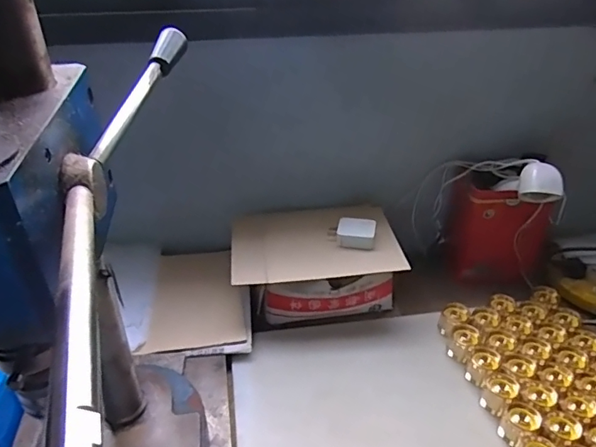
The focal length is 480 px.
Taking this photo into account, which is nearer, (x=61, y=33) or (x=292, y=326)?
(x=61, y=33)

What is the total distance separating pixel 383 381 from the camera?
674 mm

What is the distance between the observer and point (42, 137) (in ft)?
0.86

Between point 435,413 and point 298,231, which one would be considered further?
point 298,231

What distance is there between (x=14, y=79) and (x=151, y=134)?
366mm

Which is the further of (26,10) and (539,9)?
(539,9)

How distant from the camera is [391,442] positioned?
1.986 ft

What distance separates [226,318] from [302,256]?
159mm

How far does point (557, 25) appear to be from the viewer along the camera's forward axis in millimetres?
712

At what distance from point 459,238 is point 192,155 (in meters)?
0.45

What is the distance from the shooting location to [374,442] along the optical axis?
0.60 metres

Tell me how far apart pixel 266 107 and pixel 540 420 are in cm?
60.1

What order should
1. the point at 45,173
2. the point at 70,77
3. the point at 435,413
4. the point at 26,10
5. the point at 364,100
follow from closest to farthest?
the point at 45,173, the point at 26,10, the point at 70,77, the point at 435,413, the point at 364,100

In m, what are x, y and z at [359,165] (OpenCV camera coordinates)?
(0.117, -0.111, 0.922)

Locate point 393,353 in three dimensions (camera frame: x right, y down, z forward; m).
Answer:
(0.139, 0.189, 0.707)

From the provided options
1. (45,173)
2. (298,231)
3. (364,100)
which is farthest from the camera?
(364,100)

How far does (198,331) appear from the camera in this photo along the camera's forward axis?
71.9cm

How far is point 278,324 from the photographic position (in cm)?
74.1

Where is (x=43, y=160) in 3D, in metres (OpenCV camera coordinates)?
(-0.141, -0.035, 0.260)

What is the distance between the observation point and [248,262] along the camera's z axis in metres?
0.70

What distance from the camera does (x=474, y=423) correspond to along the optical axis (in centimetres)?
61.3

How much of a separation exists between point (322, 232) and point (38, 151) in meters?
0.55

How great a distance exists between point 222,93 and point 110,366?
45.2 cm
